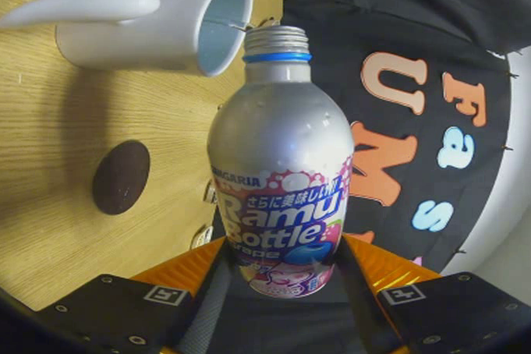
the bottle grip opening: 5.6 centimetres
